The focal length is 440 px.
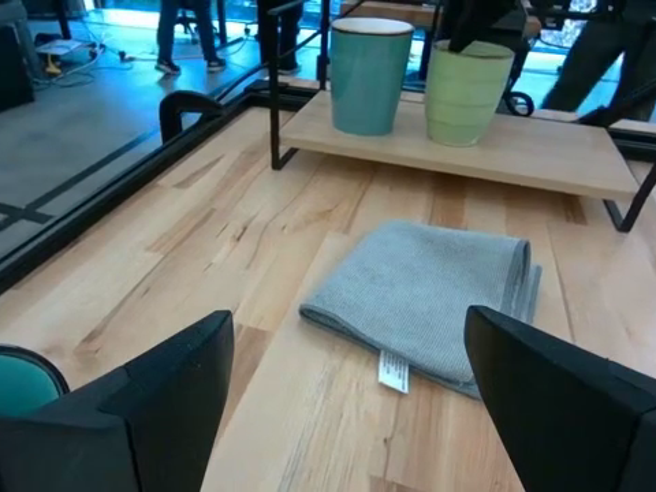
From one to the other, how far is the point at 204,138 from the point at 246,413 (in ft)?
1.47

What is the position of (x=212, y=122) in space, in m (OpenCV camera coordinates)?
(-0.170, -0.182, 0.644)

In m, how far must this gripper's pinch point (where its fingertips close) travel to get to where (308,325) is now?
0.24

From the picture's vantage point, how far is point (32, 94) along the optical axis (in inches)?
120.14

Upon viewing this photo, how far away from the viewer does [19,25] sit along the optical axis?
2944 millimetres

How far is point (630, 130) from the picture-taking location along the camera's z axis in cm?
67.5

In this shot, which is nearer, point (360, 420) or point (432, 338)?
point (360, 420)

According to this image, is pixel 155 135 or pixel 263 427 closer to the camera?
pixel 263 427

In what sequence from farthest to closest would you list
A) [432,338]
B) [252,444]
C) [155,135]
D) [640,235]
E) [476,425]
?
[155,135], [640,235], [432,338], [476,425], [252,444]

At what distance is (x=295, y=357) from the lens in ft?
1.05

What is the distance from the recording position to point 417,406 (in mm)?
293

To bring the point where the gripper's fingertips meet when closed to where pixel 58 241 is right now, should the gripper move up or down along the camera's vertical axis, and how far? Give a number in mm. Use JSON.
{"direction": "up", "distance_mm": 25}

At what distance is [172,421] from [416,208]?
45.6 centimetres

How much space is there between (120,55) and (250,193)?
4.38 m

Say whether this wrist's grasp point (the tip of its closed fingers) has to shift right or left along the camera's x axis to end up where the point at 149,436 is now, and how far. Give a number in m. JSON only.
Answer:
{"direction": "left", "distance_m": 0.030}

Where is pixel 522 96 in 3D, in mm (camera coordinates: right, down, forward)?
(288, -222, 671)

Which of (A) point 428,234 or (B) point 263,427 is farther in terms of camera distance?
(A) point 428,234

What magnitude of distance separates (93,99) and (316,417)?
3.57 m

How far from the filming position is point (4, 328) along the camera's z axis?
320 mm

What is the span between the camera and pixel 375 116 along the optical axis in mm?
528

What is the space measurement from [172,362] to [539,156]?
1.788 ft

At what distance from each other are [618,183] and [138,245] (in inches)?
19.65

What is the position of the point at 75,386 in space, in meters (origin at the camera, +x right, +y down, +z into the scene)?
(-0.169, 0.094, 0.286)

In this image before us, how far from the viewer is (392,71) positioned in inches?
19.67

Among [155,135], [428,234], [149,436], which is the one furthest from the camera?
[155,135]

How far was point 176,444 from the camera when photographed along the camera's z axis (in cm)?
7.1

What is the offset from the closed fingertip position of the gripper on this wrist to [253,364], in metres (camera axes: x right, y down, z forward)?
(-0.058, 0.064, 0.202)
